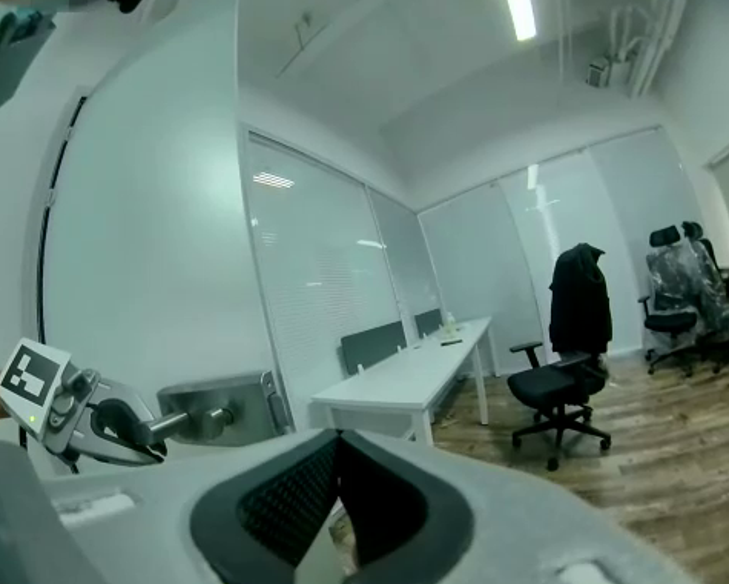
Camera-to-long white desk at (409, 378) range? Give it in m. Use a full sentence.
The depth of the long white desk at (409, 378) is 1.042 m.
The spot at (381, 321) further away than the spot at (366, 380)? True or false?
true
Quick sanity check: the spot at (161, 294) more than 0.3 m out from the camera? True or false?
true
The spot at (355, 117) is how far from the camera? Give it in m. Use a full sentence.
Looking through the camera, the spot at (355, 117) is about 2.458 m away.
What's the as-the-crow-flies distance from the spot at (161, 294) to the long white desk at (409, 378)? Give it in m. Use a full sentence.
Between the spot at (161, 294) and the long white desk at (409, 378), the distance is 1.104 m.
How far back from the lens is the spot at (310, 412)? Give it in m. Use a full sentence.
The image puts the spot at (310, 412) at a depth of 1.048 m.
